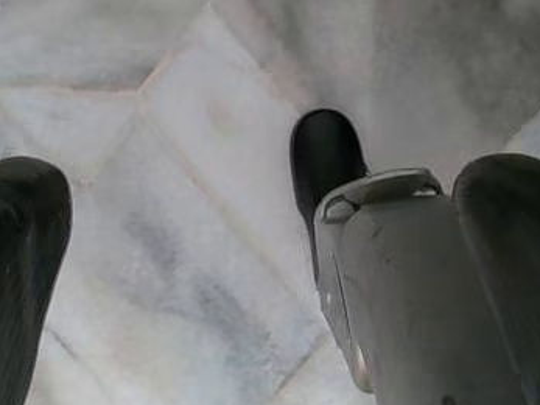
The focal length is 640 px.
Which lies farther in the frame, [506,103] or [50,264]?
[506,103]

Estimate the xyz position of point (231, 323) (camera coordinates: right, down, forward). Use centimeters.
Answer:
(-4.0, 12.0, 63.6)

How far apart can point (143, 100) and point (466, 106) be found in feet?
1.017

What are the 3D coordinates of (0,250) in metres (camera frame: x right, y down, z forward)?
(-0.031, 0.006, 0.071)

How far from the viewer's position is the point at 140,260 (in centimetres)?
62.4

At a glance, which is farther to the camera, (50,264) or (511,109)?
(511,109)

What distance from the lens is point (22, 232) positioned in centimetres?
7.6

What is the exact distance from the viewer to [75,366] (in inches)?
25.32

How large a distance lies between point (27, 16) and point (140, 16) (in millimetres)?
112

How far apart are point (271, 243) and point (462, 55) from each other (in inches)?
10.13

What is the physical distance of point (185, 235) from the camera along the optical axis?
0.621m

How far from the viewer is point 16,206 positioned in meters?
0.079

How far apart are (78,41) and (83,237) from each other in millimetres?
194

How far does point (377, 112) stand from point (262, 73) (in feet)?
0.383

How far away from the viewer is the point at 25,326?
0.080 m

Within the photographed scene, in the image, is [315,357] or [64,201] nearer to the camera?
[64,201]

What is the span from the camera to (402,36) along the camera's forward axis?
0.591m

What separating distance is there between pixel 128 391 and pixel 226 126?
0.289m

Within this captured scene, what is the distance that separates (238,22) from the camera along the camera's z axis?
0.587 meters

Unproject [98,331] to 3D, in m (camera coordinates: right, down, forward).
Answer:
(-0.175, 0.130, 0.637)

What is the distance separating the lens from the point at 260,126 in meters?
0.604
